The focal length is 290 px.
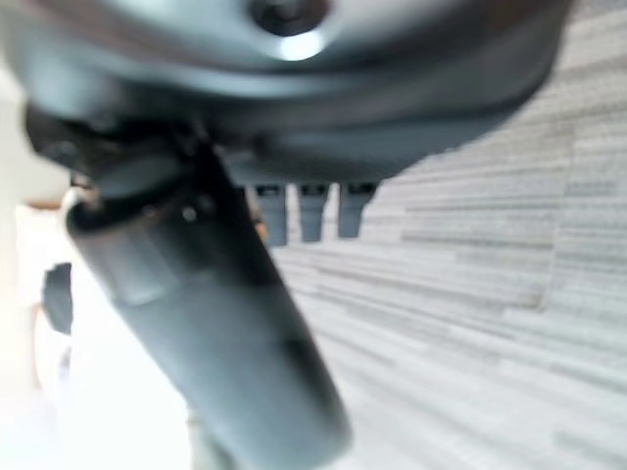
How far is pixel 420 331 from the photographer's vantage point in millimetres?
779

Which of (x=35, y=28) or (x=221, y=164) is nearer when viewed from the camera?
(x=35, y=28)

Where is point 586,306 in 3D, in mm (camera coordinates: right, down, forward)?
(481, 109, 518)

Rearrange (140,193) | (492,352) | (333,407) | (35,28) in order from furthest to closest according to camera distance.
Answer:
(492,352) > (333,407) > (140,193) > (35,28)

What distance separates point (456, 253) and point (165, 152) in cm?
72.0

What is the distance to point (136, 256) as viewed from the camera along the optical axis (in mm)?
64

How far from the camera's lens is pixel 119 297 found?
6.4 cm

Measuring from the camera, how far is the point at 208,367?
0.233 ft

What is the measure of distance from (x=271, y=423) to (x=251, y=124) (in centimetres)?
7.4

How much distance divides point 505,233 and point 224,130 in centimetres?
67.7

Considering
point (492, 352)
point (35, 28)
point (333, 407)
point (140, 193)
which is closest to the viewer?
point (35, 28)

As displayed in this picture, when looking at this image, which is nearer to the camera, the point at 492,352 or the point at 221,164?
the point at 221,164

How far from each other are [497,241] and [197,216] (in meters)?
0.684

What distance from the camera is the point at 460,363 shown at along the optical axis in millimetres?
712

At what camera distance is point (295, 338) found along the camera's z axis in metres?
0.077

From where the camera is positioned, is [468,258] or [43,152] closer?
[43,152]

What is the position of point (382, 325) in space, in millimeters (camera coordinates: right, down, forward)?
(207, 238, 872)

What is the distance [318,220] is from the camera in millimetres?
136

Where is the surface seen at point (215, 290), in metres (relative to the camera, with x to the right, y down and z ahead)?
(-0.023, 0.011, 0.069)

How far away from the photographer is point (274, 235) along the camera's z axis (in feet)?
0.413

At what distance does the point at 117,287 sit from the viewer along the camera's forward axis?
63 millimetres

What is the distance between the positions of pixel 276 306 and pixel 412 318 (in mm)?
791

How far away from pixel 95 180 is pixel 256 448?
0.076 metres
